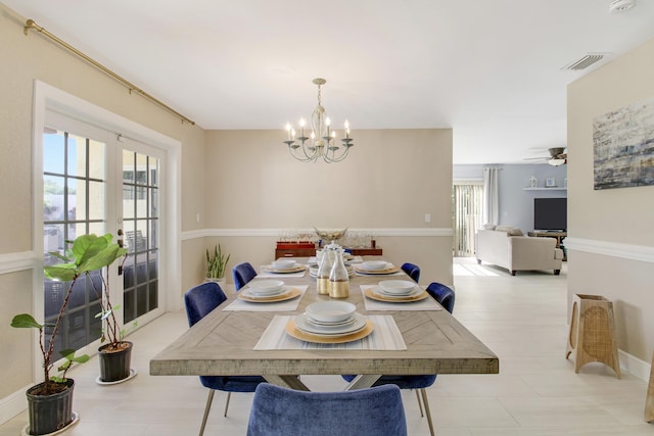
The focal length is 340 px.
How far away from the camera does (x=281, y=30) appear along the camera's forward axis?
7.09 feet

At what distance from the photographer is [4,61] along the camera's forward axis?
74.5 inches

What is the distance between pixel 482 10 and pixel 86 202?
3.10 metres

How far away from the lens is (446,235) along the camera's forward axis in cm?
471

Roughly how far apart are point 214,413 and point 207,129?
3.77 metres

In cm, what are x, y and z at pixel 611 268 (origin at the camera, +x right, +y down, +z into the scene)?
(222, 39, 263)

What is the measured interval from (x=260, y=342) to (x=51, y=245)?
2.07 m

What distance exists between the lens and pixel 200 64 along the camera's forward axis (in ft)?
8.73

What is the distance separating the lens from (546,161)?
7.71m

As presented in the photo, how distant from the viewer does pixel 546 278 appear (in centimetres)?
590

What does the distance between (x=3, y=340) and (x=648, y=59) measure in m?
4.43

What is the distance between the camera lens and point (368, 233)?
470cm

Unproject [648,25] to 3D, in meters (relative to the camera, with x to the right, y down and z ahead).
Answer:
(2.00, -1.20, 2.10)

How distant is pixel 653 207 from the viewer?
231 centimetres

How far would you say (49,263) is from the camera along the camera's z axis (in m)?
2.32

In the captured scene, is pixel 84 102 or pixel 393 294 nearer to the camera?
pixel 393 294

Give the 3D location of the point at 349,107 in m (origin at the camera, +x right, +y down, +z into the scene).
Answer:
(0.26, -1.23, 3.76)

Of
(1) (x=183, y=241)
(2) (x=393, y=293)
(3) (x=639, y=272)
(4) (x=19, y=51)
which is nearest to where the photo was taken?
(2) (x=393, y=293)

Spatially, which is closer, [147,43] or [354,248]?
[147,43]

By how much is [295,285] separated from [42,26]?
2251mm

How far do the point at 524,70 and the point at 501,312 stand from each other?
104 inches

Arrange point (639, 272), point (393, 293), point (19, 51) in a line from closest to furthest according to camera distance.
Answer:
point (393, 293)
point (19, 51)
point (639, 272)
